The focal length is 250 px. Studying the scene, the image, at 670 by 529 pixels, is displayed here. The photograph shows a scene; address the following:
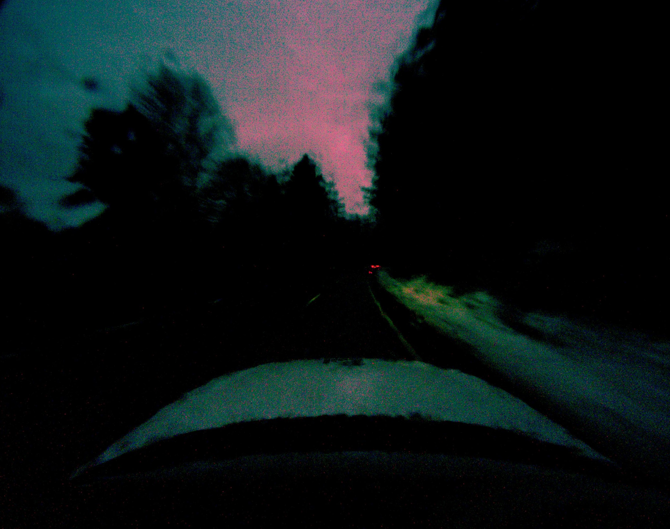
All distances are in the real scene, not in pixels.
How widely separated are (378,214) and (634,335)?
83.8 ft

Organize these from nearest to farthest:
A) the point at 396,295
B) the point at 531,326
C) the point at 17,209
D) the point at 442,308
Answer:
the point at 531,326 → the point at 442,308 → the point at 396,295 → the point at 17,209

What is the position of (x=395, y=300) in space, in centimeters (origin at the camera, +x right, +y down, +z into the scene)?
(227, 149, 1023)

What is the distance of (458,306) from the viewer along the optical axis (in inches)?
314

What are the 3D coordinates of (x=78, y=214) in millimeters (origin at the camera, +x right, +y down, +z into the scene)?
(-31246, -5769, 29942)

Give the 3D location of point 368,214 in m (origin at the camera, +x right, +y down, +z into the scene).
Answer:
(4.56, -7.57, 39.15)

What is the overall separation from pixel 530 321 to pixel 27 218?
3191cm

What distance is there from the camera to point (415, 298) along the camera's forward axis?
10.9m

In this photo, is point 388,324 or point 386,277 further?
point 386,277

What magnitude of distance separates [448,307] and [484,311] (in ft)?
5.70

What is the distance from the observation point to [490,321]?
595cm

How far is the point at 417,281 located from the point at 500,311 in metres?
9.00

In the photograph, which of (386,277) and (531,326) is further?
(386,277)

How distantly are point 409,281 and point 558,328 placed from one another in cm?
1196

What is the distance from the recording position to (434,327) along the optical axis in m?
5.63

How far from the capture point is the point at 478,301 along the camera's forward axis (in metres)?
7.32

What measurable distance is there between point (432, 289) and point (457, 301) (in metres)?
2.87

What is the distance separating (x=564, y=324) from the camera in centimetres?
430

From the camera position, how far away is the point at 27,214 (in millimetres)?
19746

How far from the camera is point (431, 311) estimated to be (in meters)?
7.65

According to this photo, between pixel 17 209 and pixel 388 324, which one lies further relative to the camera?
pixel 17 209

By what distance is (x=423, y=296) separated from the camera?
35.9ft

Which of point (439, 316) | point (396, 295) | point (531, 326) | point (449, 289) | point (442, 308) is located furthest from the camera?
point (396, 295)
